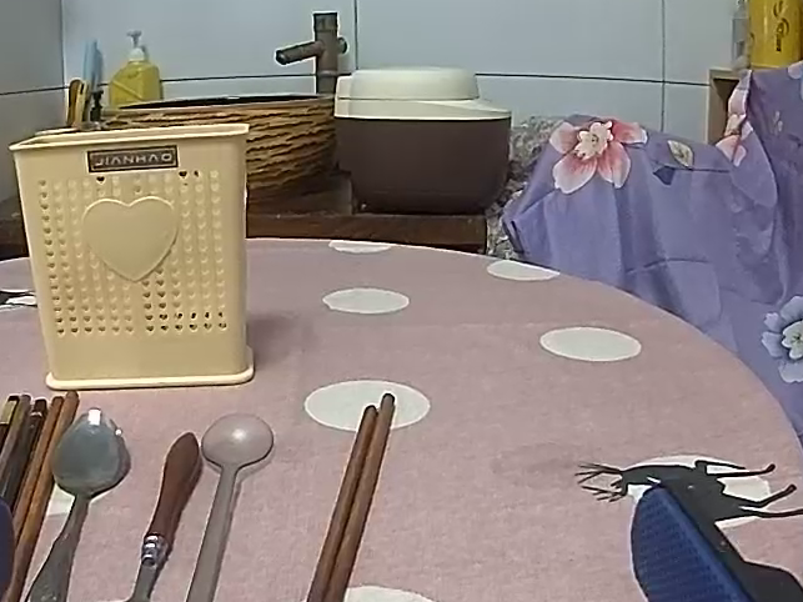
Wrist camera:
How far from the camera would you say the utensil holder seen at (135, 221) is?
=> 43.8 cm
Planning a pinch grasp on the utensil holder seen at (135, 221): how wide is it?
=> 13.1 cm
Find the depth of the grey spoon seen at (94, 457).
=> 35.1 cm
